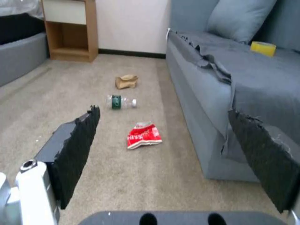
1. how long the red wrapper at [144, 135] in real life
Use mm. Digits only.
157
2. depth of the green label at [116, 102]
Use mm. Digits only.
905
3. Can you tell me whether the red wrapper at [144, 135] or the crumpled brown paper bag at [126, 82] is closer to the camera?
red wrapper
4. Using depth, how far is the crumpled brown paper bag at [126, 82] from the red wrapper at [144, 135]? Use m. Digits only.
0.535
